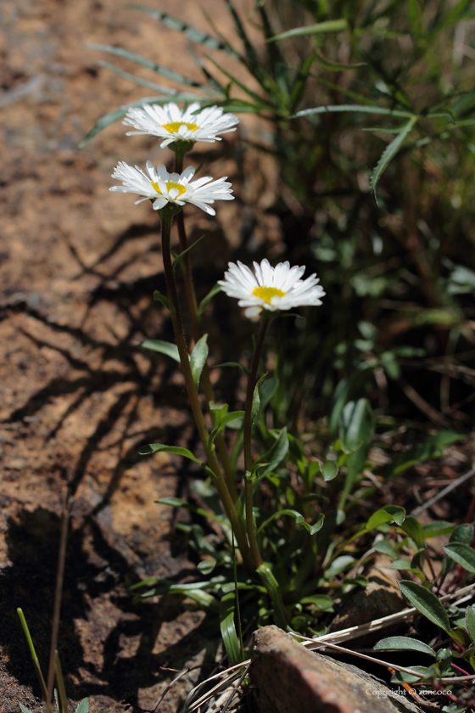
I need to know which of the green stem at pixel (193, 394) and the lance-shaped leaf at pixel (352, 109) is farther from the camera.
lance-shaped leaf
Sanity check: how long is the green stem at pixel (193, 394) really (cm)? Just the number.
10.4
